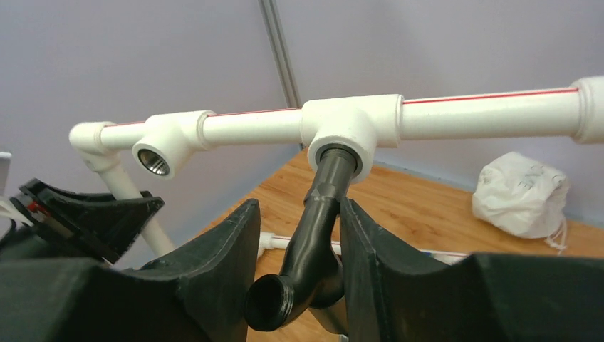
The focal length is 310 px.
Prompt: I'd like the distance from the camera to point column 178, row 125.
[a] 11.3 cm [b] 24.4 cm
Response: [b]

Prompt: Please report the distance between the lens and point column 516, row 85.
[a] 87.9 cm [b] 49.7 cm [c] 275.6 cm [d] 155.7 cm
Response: [b]

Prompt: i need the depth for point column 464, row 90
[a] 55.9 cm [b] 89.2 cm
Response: [a]

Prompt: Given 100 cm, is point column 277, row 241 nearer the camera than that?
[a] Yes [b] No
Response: [a]

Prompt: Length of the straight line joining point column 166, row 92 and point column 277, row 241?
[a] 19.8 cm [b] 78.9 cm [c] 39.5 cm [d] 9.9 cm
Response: [c]

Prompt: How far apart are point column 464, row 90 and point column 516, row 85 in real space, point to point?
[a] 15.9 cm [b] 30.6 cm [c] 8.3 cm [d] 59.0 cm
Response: [c]

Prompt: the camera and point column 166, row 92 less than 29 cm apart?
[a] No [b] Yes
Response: [a]

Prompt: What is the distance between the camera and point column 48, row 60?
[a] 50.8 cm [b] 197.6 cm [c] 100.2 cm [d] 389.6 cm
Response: [a]

